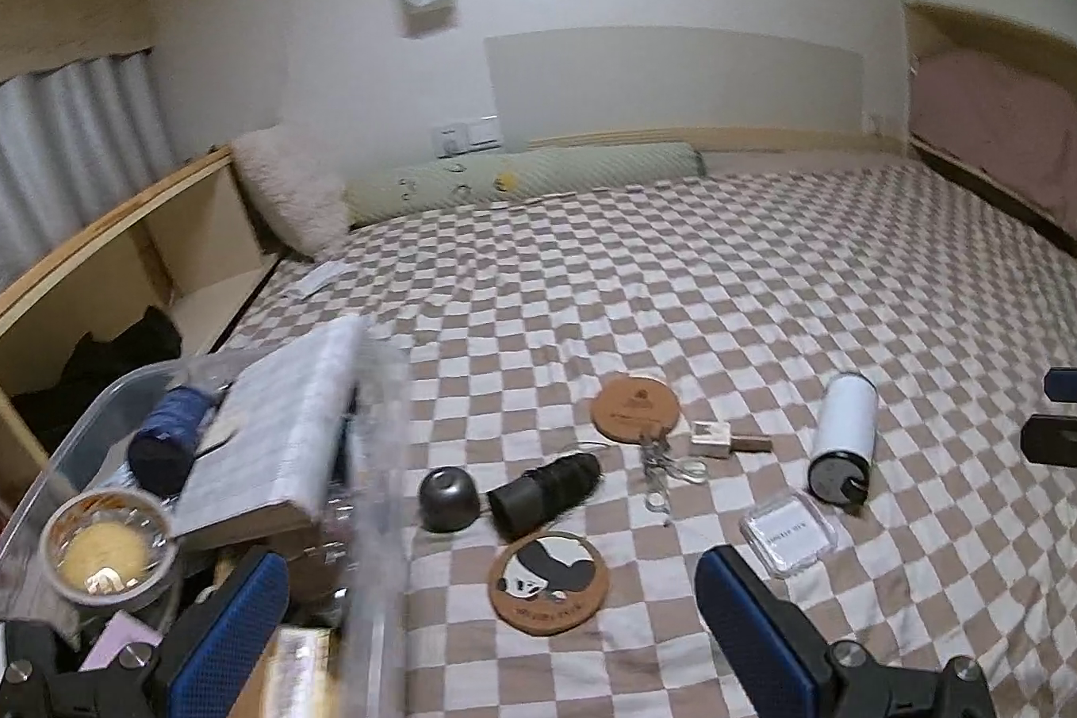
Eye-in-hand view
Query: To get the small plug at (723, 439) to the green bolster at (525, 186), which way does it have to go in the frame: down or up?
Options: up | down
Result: up
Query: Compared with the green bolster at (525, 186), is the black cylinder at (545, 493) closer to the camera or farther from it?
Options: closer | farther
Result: closer
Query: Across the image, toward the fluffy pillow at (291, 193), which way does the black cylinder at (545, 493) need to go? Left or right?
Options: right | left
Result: left
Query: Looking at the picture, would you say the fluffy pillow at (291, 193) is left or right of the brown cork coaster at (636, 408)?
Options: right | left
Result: left
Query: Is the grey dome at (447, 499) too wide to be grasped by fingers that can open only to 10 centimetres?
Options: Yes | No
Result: No
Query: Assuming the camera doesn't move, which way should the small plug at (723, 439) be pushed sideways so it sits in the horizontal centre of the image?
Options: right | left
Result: left
